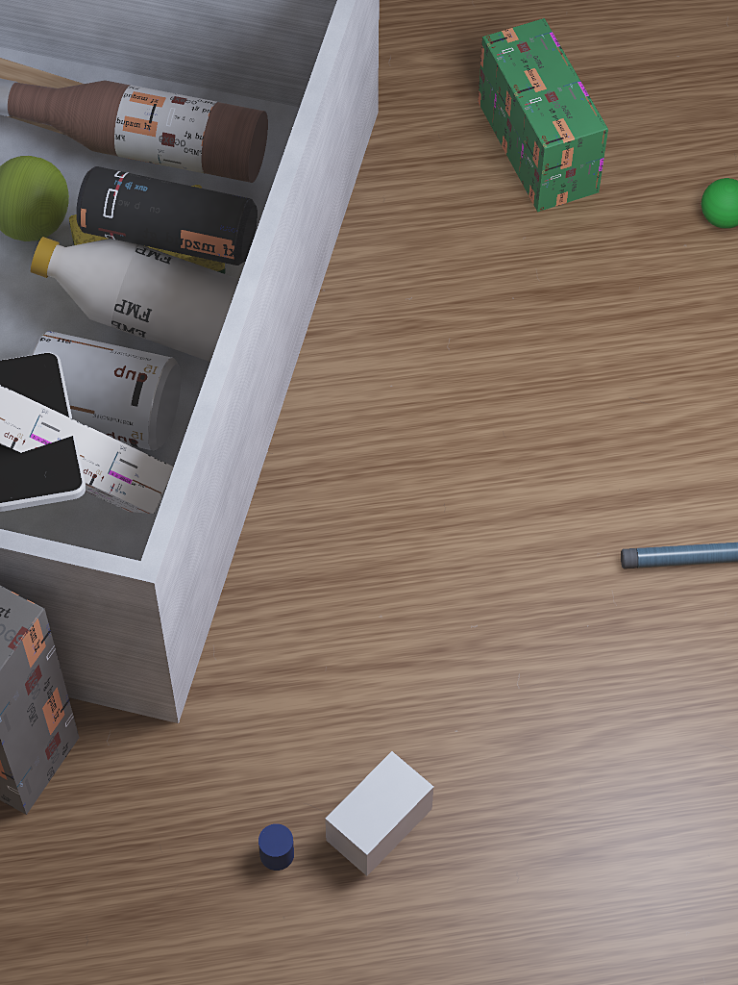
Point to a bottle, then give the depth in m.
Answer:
[147, 125], 1.809 m

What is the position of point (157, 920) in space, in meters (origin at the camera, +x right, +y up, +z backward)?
(-0.149, -0.300, -1.548)

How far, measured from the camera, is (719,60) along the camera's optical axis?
1.951 meters

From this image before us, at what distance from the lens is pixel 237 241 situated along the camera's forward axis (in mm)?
1693

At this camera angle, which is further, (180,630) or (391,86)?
(391,86)

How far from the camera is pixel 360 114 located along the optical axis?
1.833 meters

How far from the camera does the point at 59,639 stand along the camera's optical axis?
5.084ft

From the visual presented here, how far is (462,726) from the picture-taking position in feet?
5.329

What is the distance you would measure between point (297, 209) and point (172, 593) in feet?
1.067

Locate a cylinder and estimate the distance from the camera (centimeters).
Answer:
(276, 846), 154.7 centimeters

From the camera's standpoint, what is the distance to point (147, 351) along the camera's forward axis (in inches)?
70.41

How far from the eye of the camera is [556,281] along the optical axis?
182.9cm

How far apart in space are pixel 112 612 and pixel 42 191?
0.454 meters

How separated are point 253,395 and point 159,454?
13.9cm

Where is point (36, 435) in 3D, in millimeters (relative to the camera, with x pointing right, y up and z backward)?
(-232, 40, -1538)

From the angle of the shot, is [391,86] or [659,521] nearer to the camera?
[659,521]

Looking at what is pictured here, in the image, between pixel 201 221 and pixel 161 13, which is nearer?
pixel 201 221

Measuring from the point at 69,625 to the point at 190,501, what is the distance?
0.415 ft

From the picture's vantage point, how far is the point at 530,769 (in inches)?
63.28
